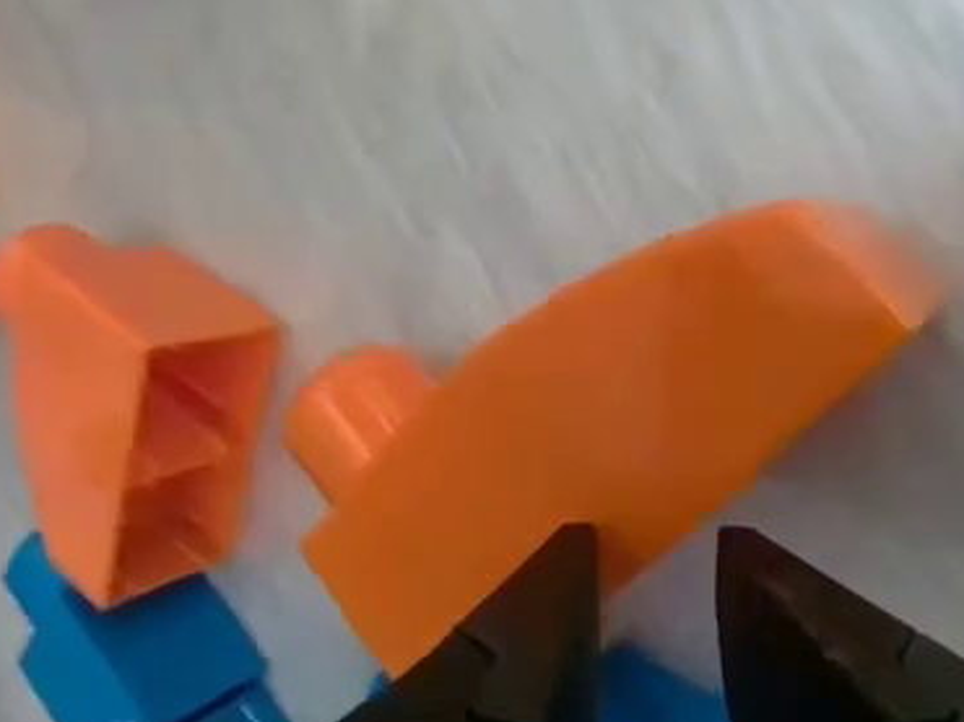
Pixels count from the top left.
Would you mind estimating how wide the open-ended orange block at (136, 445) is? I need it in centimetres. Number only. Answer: 5.5
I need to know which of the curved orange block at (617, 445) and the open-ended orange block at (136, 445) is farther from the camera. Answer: open-ended orange block
